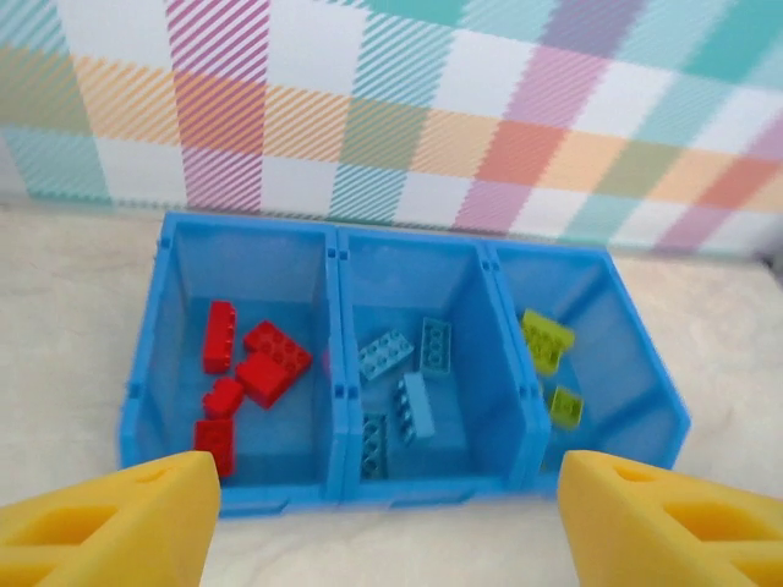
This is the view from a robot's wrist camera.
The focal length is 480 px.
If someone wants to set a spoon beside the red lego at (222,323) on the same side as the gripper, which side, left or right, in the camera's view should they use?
right
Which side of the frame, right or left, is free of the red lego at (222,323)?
right
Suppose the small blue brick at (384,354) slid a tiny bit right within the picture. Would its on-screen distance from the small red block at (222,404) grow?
yes
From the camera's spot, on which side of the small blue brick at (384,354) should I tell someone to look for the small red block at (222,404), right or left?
left
